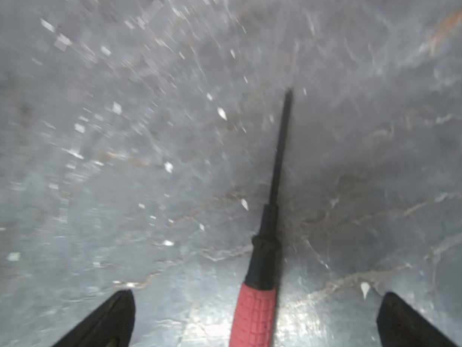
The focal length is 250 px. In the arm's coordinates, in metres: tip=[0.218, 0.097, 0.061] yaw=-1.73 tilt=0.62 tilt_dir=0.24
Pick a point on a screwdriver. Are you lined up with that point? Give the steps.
Screwdriver: at (253, 323)
Going straight down, the gripper lands at: (283, 257)
Error right in the image ≈ -0.014 m
Error up in the image ≈ -0.029 m
Image right, in the arm's axes = (cos(yaw), sin(yaw)) = (cos(-1.73), sin(-1.73)) = (-0.159, -0.987)
Image up, in the arm's axes = (-sin(yaw), cos(yaw)) = (0.987, -0.159)
Move = error right × image right + error up × image up = -0.014 × (-0.159, -0.987) + (-0.029) × (0.987, -0.159) = (-0.026, 0.018) m
Goal = tip + move = (0.218, 0.097) + (-0.026, 0.018) = (0.192, 0.115) m
Distance to move = √((-0.026)² + 0.018²) = 0.032 m
Lined up (within 0.02 m)? 0.032 ≥ 0.02, so no
